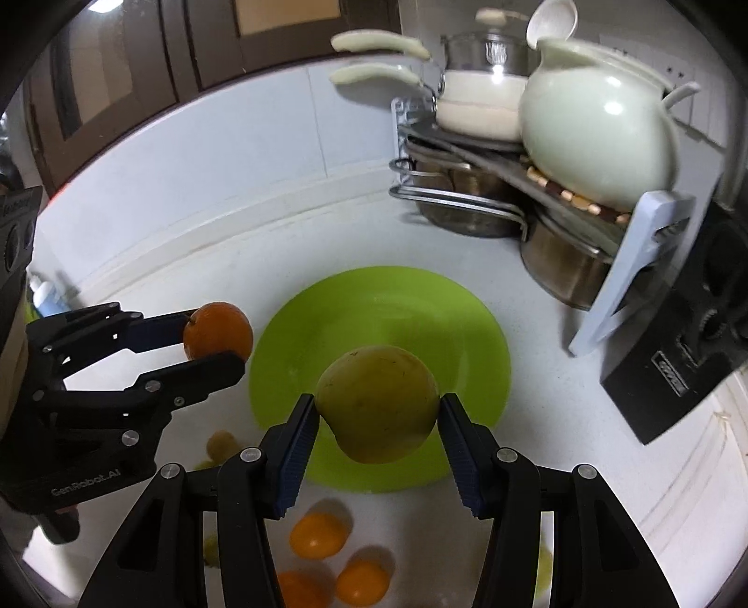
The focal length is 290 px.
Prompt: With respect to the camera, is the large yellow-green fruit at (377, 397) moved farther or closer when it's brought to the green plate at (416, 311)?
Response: farther

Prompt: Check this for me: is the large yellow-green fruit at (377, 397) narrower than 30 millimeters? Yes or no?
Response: no

